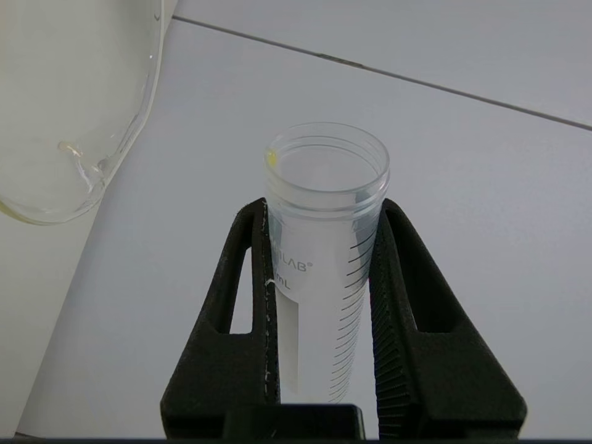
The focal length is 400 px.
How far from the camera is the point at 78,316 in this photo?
332 mm

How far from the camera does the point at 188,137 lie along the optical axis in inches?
14.74

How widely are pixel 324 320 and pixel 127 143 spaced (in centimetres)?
27.7

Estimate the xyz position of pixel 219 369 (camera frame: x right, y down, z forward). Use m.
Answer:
(-0.019, 0.037, 0.099)

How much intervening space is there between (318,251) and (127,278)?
0.249m

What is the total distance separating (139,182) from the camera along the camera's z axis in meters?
0.361

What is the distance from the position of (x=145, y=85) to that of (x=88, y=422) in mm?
296

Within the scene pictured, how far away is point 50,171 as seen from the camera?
257 millimetres

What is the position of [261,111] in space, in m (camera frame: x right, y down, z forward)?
(-0.033, -0.106, 0.387)

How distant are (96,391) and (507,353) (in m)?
0.355

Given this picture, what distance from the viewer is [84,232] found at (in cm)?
32.3

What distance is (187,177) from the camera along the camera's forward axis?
1.202ft

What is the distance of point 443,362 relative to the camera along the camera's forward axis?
10.1 cm

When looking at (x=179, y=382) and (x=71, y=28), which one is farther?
(x=71, y=28)

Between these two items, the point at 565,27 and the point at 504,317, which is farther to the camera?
the point at 565,27

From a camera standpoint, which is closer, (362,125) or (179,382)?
(179,382)

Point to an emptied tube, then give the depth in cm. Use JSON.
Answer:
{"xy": [323, 246], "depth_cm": 14.9}

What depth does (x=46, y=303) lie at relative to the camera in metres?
0.291
